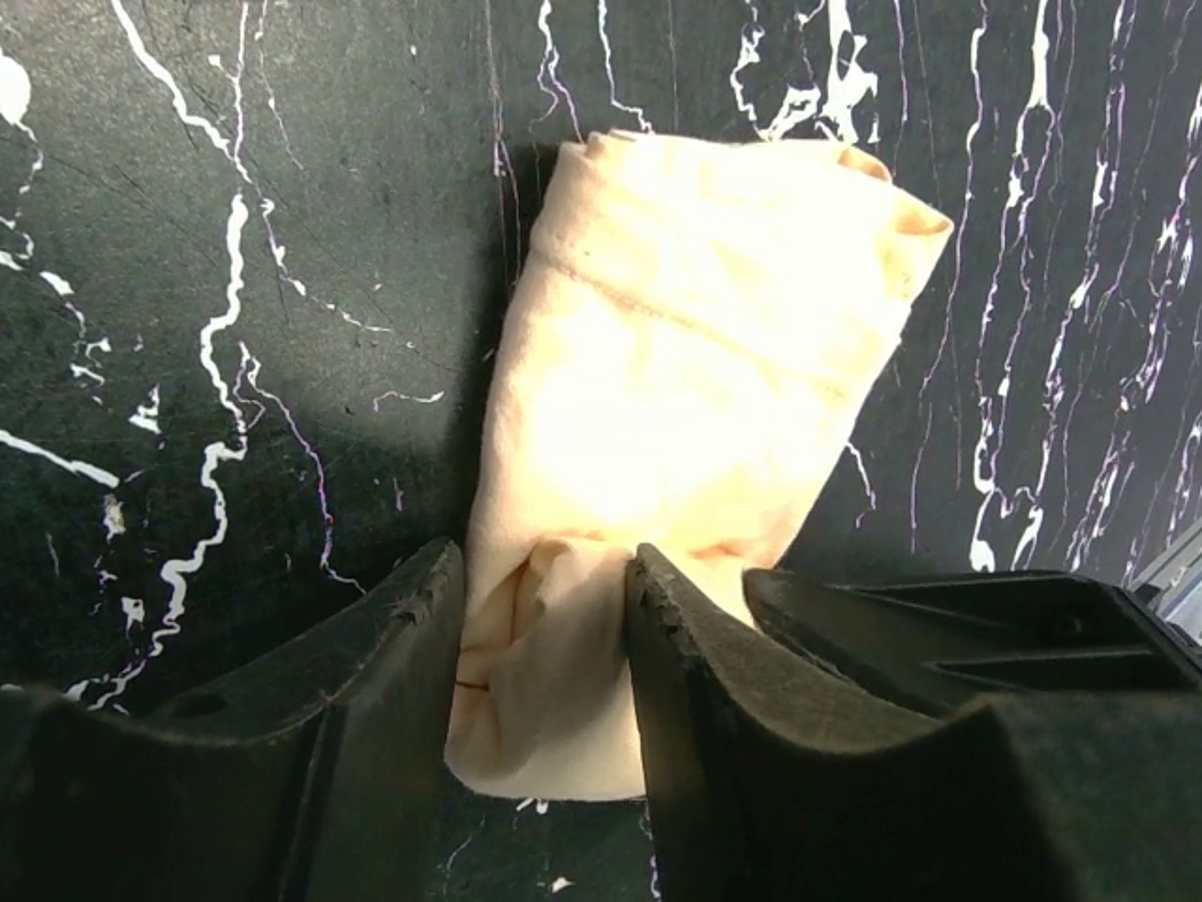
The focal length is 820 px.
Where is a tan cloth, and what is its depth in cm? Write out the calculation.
Pixel: (731, 262)
Opposite edges: (466, 783), (779, 143)
Size in the image = √((779 - 466)² + (783 - 143)²) = 712 px
Real size ≈ 12.9 cm
Distance = focal length · real size / size in the image = 820 · 12.9 / 712 = 14.9 cm
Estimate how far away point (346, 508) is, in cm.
13.5
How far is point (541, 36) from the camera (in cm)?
13.2
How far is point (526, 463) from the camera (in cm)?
14.1
